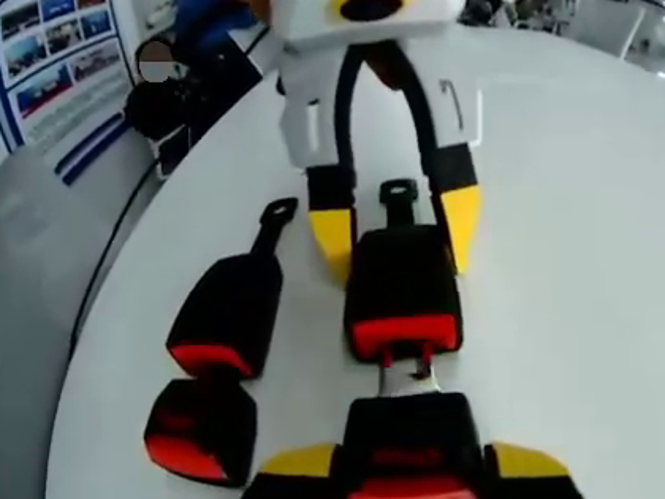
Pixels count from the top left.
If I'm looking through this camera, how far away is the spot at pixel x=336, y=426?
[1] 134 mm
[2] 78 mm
1
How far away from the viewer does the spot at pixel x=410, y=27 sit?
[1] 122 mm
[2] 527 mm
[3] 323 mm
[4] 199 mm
1
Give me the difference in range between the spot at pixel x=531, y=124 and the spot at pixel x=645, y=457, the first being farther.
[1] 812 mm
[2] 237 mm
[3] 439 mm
2
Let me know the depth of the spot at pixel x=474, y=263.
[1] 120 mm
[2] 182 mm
2
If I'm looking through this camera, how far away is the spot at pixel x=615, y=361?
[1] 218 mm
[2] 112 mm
2
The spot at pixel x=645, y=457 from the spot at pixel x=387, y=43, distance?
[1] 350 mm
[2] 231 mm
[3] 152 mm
2
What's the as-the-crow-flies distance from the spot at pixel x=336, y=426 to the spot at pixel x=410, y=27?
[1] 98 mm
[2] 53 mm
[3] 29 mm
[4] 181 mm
4
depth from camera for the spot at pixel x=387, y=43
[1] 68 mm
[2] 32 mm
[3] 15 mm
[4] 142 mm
4
